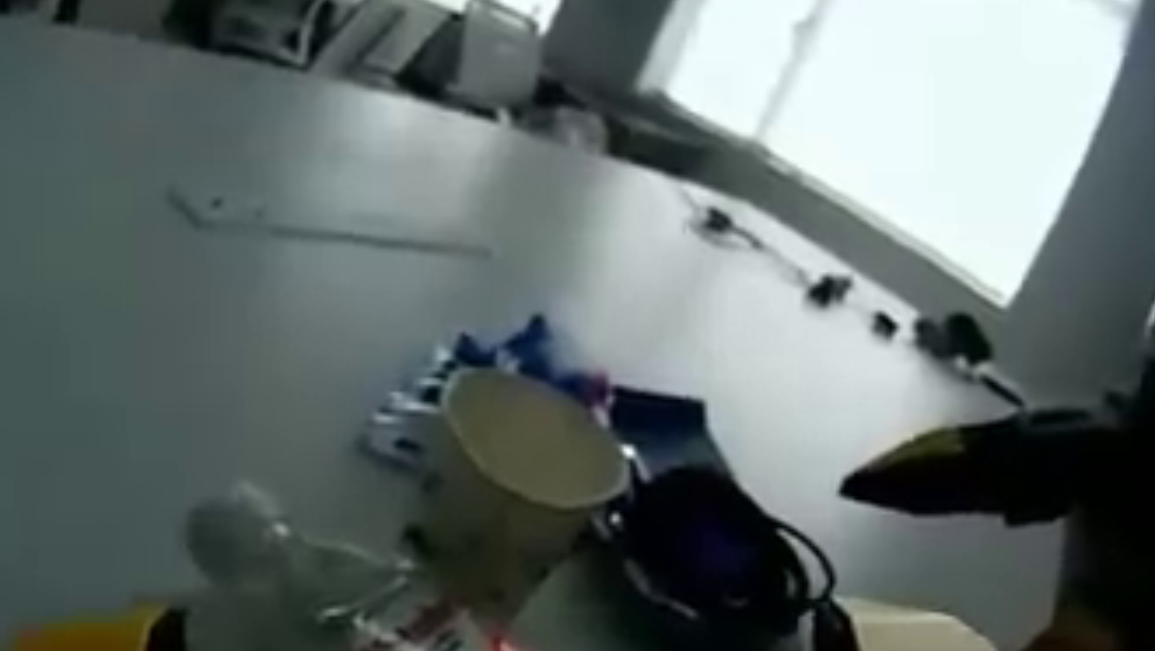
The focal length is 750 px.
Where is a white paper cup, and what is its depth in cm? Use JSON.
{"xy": [526, 463], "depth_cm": 27.5}
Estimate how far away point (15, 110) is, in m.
0.514
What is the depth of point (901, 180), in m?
2.215
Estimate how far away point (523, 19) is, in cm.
250.1
